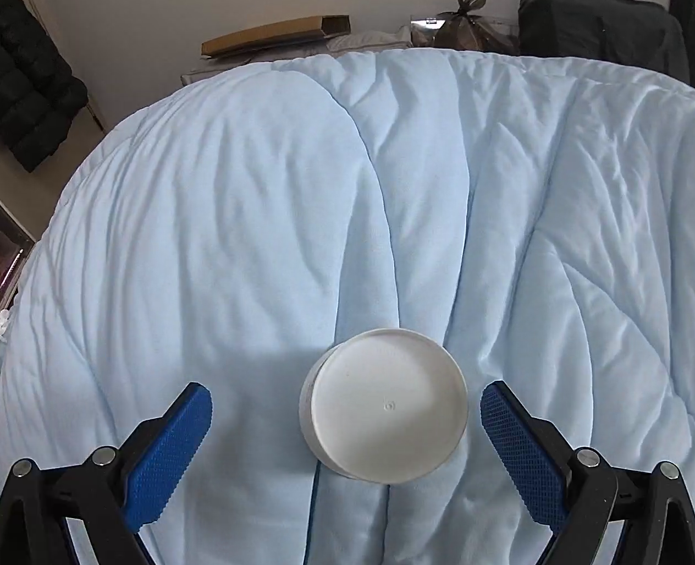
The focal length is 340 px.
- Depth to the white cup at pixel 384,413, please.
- 10.1 centimetres.
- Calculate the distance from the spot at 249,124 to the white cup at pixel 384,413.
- 19.6 centimetres.
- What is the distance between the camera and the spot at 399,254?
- 17.8 centimetres.
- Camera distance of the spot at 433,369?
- 10.6 centimetres.
